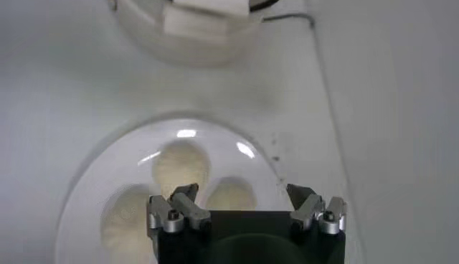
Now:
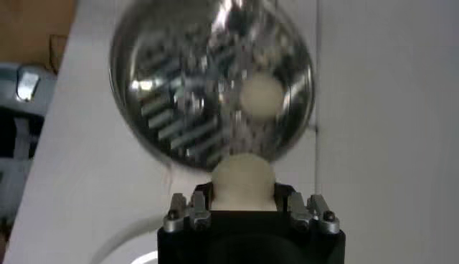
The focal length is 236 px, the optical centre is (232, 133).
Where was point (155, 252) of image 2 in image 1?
[173, 128]
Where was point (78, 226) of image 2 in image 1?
[68, 107]
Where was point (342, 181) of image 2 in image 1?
[384, 26]
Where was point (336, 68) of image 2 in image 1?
out of view
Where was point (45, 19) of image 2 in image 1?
out of view
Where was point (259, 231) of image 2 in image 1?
on the gripper
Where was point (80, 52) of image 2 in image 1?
out of view
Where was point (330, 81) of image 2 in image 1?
out of view
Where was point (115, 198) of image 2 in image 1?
[111, 73]
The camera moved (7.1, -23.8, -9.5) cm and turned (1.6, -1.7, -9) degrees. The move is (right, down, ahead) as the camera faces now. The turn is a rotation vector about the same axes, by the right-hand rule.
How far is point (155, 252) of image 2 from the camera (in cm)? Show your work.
Same point in image 1: (173, 128)
Lens distortion: small
With the camera's turn undone = (173, 128) rotated by (-1.6, 1.7, 9) degrees = (181, 126)
Disparity in y = 126 - 252 = -126 px
Pixels from centre = 126 - 133 = -7 px
Depth = (focal length · move down - pixels from centre · move ahead) / disparity = (236 · (-23.8) - (-7) · (-9.5)) / (-126) = (-5616.8 - 66.5) / (-126) = -5683.3 / (-126) = 45.1 cm
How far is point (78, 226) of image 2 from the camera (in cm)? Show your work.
Same point in image 1: (68, 107)
Lens distortion: small
With the camera's turn undone = (68, 107) rotated by (-1.6, 1.7, 9) degrees = (84, 90)
Disparity in y = 90 - 226 = -136 px
Pixels from centre = 90 - 133 = -43 px
Depth = (focal length · move down - pixels from centre · move ahead) / disparity = (236 · (-23.8) - (-43) · (-9.5)) / (-136) = (-5616.8 - 408.5) / (-136) = -6025.3 / (-136) = 44.3 cm
